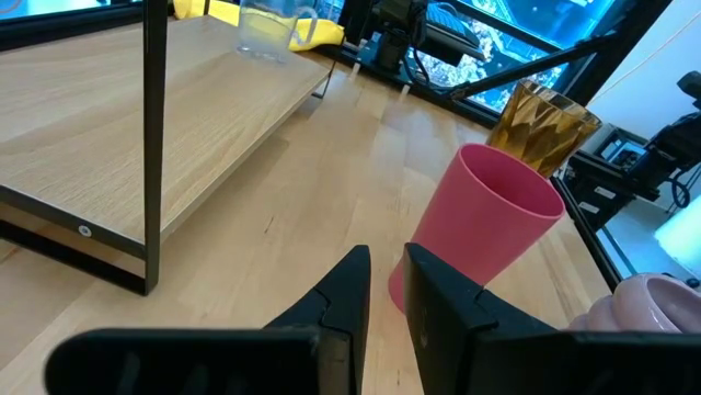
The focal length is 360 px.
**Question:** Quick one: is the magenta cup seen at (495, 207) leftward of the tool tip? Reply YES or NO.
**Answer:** NO.

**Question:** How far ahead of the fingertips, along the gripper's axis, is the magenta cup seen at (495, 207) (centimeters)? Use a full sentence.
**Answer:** The magenta cup seen at (495, 207) lies ahead of the gripper tips, along the gripper axis, by 9.5 cm.

